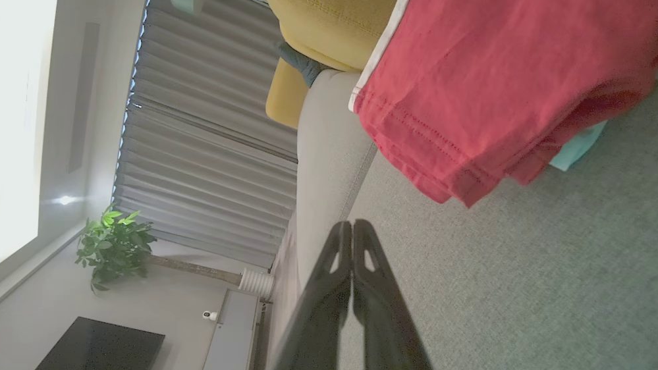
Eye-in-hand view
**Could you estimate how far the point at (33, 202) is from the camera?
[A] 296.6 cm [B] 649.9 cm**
A

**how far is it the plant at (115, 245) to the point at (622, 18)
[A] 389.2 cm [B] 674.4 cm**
A

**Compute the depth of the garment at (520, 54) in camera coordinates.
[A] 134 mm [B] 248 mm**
A

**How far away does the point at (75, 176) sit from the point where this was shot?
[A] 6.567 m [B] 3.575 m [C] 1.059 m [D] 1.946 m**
B

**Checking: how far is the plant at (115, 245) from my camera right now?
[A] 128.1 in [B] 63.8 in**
A

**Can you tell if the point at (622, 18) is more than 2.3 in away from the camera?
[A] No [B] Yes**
B

